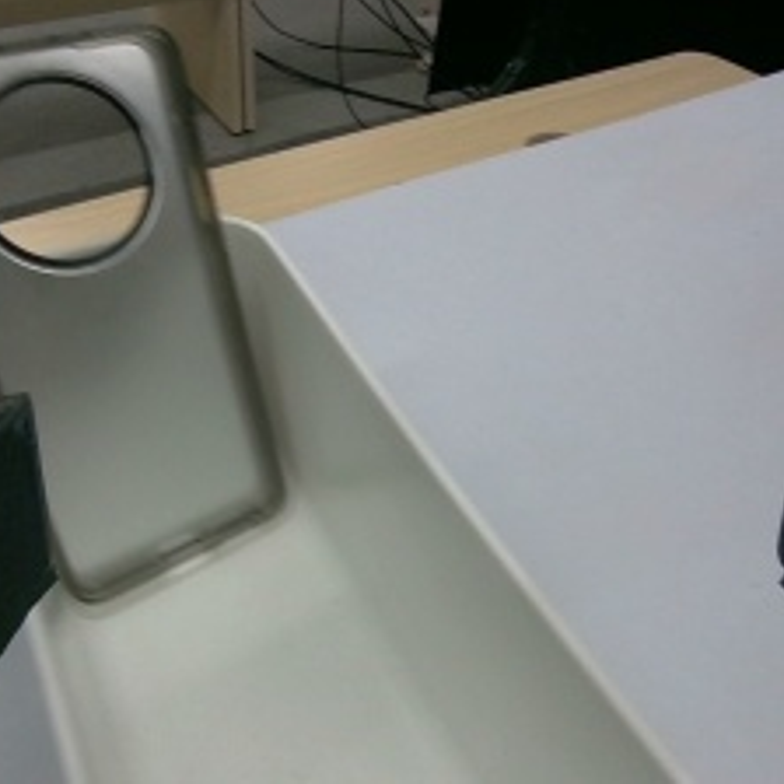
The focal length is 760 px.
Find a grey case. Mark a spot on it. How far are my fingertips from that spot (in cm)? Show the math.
Where the fingertips would meet: pixel (417, 415), depth ≈ 11.4 cm
Grey case: pixel (110, 365), depth ≈ 22.7 cm
Forward = object depth - fingertip depth = 22.7 - 11.4 = 11.3 cm
Right of the fingertips ≈ -8.2 cm
Down from the fingertips ≈ -0.7 cm
Total distance = √(forward² + right² + down²) = √(11.3² + (-8.2)² + (-0.7)²) = 14.0 cm
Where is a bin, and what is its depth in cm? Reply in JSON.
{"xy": [400, 523], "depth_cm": 20.3}
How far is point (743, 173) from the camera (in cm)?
47.9
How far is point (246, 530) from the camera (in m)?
0.270
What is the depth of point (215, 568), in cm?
25.9
